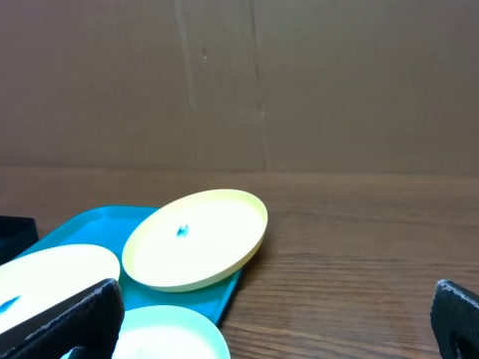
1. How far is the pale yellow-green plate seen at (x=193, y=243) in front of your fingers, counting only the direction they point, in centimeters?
I'd say 28 centimeters.
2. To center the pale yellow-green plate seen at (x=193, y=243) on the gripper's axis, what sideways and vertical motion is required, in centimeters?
Move the gripper 11 centimeters left and 18 centimeters down.
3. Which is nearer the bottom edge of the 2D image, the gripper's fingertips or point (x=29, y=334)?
Point (x=29, y=334) is nearer the bottom of the 2D image than the gripper's fingertips.
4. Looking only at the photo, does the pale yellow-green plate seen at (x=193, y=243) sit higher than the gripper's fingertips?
Yes.
